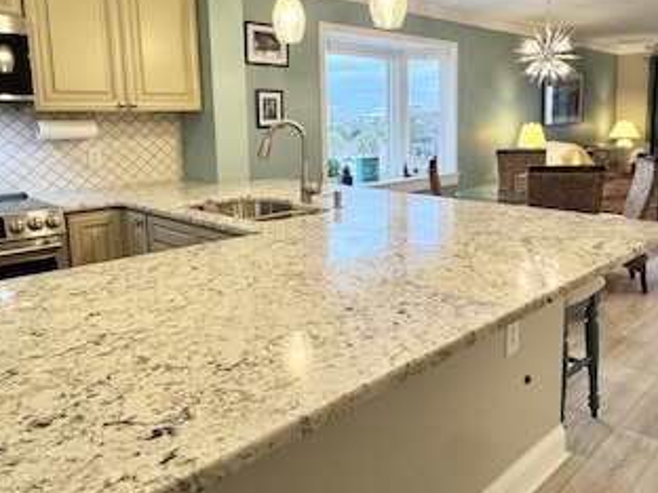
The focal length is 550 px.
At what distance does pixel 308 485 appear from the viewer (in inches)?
49.7

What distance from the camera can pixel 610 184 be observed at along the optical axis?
4613mm

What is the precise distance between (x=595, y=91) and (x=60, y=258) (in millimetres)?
7705

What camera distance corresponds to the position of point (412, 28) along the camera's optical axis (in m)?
4.86

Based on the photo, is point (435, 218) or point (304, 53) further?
point (304, 53)

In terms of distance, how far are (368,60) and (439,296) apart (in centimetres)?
411

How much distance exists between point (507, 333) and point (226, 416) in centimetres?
114

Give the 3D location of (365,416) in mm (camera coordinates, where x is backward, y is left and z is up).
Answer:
(-1330, -99, -388)

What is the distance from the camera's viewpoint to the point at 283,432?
2.51 ft

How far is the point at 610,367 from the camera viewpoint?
277 cm

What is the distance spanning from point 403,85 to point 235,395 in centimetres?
475

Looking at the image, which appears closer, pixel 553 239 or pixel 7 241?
pixel 553 239

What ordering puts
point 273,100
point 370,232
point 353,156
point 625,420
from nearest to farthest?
point 370,232, point 625,420, point 273,100, point 353,156

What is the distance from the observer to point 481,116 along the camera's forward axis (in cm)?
569

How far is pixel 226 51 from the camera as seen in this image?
3419mm

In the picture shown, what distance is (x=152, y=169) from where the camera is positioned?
3.72 metres

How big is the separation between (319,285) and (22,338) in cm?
59

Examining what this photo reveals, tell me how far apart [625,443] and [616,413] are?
0.22 meters

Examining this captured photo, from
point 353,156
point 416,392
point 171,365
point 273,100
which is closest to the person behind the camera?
point 171,365

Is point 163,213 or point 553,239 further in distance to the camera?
point 163,213

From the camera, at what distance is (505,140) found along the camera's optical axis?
6.08 metres

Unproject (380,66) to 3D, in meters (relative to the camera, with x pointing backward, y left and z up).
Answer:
(-5.02, -0.52, 1.72)

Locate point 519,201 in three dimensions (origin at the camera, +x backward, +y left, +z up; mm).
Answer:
(-4695, -1723, 416)
